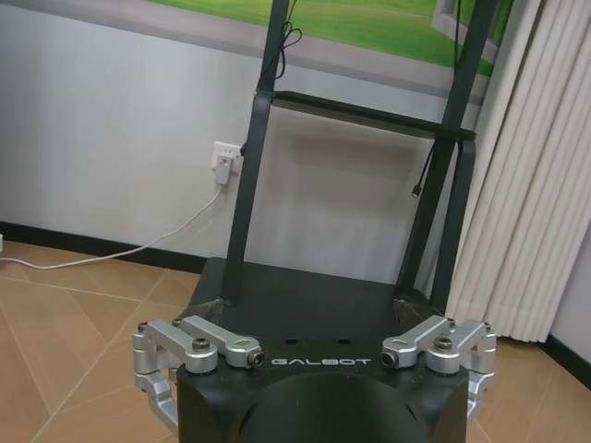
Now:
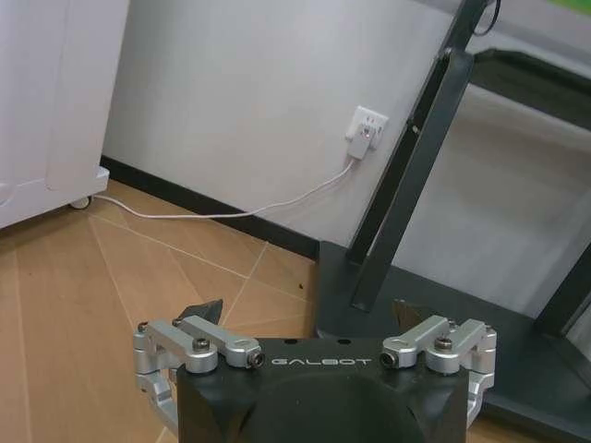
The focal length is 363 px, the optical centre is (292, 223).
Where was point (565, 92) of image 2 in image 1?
[337, 112]
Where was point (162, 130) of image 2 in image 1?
[53, 190]
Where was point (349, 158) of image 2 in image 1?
[217, 184]
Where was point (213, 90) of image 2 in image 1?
[91, 149]
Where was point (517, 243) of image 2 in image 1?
[370, 227]
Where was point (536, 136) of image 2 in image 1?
[359, 140]
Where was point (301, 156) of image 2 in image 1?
[178, 190]
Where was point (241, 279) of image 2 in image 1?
[136, 303]
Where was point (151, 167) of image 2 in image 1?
[50, 223]
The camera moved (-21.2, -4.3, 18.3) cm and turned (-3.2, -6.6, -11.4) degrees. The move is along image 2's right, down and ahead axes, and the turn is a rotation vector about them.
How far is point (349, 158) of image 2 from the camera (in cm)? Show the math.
In image 1: (217, 184)
Lens distortion: small
Corrected for the turn = (217, 184) rotated by (3.2, 6.6, 11.4) degrees = (270, 154)
Disparity in x = 270 - 349 = -79 px
Pixels from centre = 270 - 292 = -22 px
Depth = (focal length * move right - pixels from centre * move ahead) / disparity = (363 * (-21.2) - (-22) * 18.3) / (-79) = (-7695.6 - (-402.6)) / (-79) = -7293 / (-79) = 92.3 cm
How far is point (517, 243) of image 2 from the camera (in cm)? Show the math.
In image 1: (370, 227)
Lens distortion: small
Corrected for the turn = (370, 227) rotated by (3.2, 6.6, 11.4) degrees = (414, 227)
Disparity in x = 414 - 517 = -103 px
Pixels from centre = 414 - 292 = 122 px
Depth = (focal length * move right - pixels from centre * move ahead) / disparity = (363 * (-21.2) - 122 * 18.3) / (-103) = (-7695.6 - 2232.6) / (-103) = -9928.2 / (-103) = 96.4 cm
